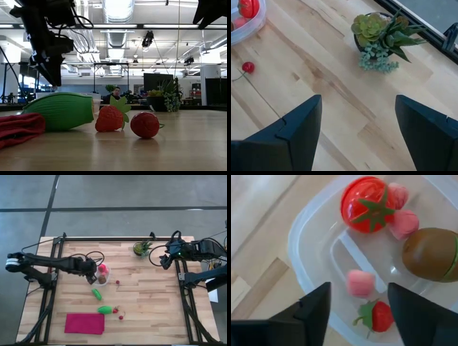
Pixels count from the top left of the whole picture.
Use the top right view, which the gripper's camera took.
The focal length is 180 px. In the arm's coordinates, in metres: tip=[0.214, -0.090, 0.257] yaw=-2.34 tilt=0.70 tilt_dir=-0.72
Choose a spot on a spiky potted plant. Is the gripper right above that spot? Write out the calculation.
Spiky potted plant: pixel (383, 37)
Spot straight below the gripper: (357, 126)
Error right in the image ≈ 0.049 m
Error up in the image ≈ 0.155 m
Image right, in the arm's axes = (cos(yaw), sin(yaw)) = (cos(-2.34), sin(-2.34)) = (-0.696, -0.718)
Image up, in the arm's axes = (-sin(yaw), cos(yaw)) = (0.718, -0.696)
Move = error right × image right + error up × image up = 0.049 × (-0.696, -0.718) + 0.155 × (0.718, -0.696) = (0.077, -0.143) m
Target = tip + move = (0.214, -0.090) + (0.077, -0.143) = (0.291, -0.233) m
Length of the move = √(0.077² + (-0.143)²) = 0.162 m
Lined up (within 0.02 m)? 0.162 ≥ 0.02, so no
